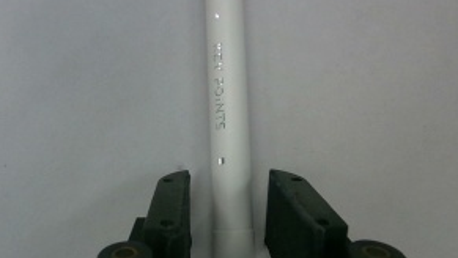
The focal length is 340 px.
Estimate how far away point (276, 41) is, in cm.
12.2
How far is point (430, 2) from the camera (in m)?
0.125
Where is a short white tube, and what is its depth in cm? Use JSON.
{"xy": [225, 40], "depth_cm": 11.0}
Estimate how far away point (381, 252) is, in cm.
6.7
